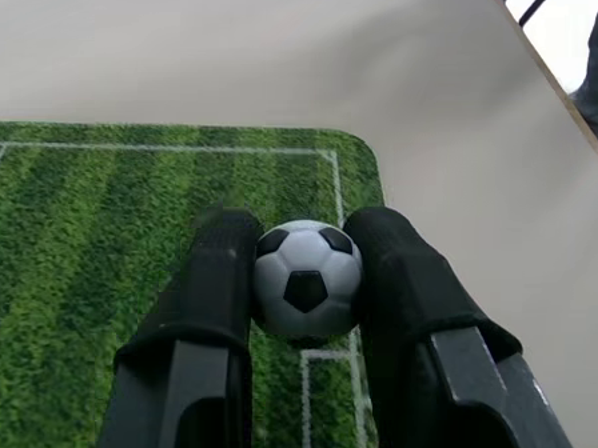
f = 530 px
Prompt: From the camera's point of view, is the spot at (288, 44) more than 500 millimetres away?
Response: no

Prompt: Order the spot at (106, 162) and the spot at (413, 98) by distance to the camera: which is closest? Answer in a sentence.
Response: It looks like the spot at (106, 162) is nearer.

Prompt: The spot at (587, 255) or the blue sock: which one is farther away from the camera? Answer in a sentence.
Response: This photo doesn't show any blue sock.

Prompt: What distance separates the soccer ball at pixel (305, 282) from the spot at (142, 334) in millimetres? Answer in a sentence.
Response: That's roughly 28 millimetres.

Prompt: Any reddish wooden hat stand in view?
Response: no

